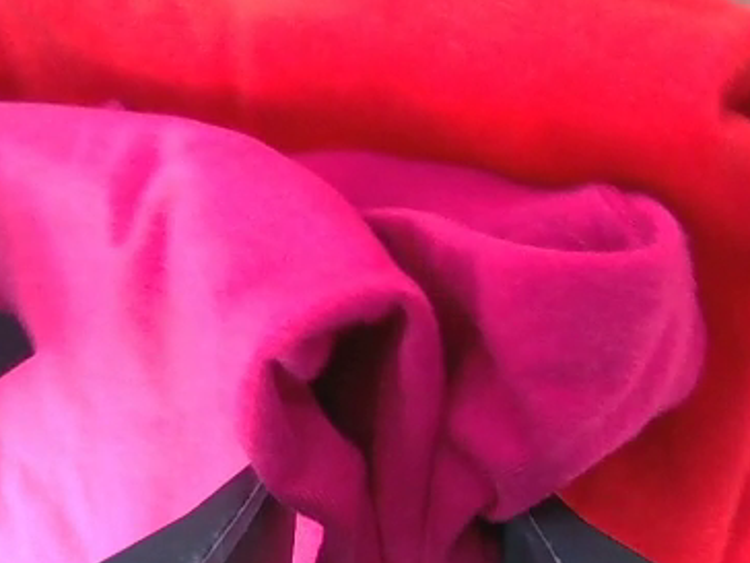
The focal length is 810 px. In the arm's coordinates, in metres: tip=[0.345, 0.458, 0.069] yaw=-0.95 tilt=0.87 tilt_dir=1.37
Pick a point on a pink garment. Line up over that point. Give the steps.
Pink garment: at (423, 343)
Where the gripper would land: (519, 409)
Offset right in the image ≈ 0.023 m (measured parallel to the ground, though from here the point appears left of the landing spot)
Offset up in the image ≈ 0.032 m
Image right, in the arm's axes = (cos(yaw), sin(yaw)) = (cos(-0.95), sin(-0.95)) = (0.582, -0.813)
Image up, in the arm's axes = (-sin(yaw), cos(yaw)) = (0.813, 0.582)
Move = offset right × image right + offset up × image up = 0.023 × (0.582, -0.813) + 0.032 × (0.813, 0.582) = (0.039, 0.000) m
New position = tip + move = (0.345, 0.458) + (0.039, 0.000) = (0.384, 0.458) m
Length of the move = √(0.039² + 0.000²) = 0.039 m
Lined up before the move (within 0.02 m)? 0.039 ≥ 0.02, so no
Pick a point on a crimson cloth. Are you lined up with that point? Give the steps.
Crimson cloth: at (536, 60)
Where the gripper would land: (519, 409)
Offset right in the image ≈ 0.018 m
Offset up in the image ≈ 0.072 m
Image right, in the arm's axes = (cos(yaw), sin(yaw)) = (cos(-0.95), sin(-0.95)) = (0.582, -0.813)
Image up, in the arm's axes = (-sin(yaw), cos(yaw)) = (0.813, 0.582)
Move = offset right × image right + offset up × image up = 0.018 × (0.582, -0.813) + 0.072 × (0.813, 0.582) = (0.069, 0.027) m
New position = tip + move = (0.345, 0.458) + (0.069, 0.027) = (0.414, 0.485) m
Length of the move = √(0.069² + 0.027²) = 0.074 m
Lined up (within 0.02 m)? 0.074 ≥ 0.02, so no
